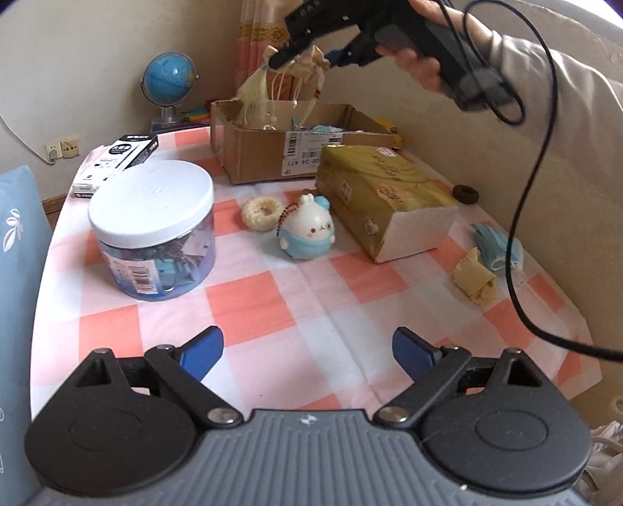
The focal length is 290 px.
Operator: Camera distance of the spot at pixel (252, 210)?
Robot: I'd estimate 10.8 in.
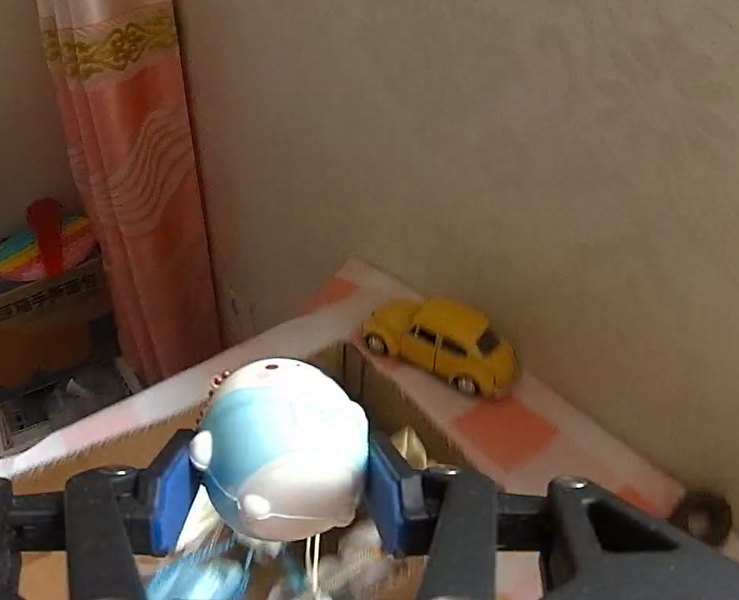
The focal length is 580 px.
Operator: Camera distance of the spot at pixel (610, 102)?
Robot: I'd estimate 11.5 in.
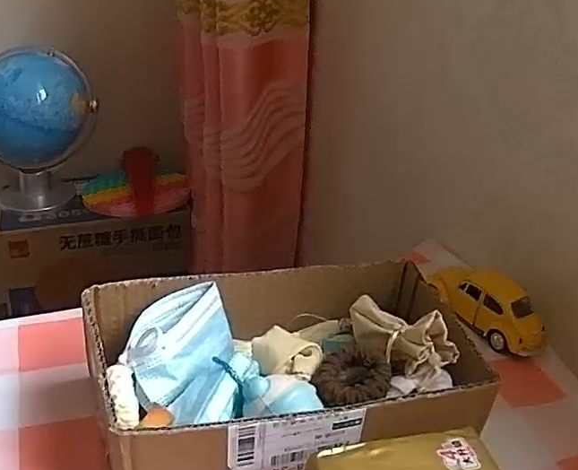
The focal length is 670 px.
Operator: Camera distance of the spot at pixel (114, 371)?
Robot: I'd estimate 14.3 in.
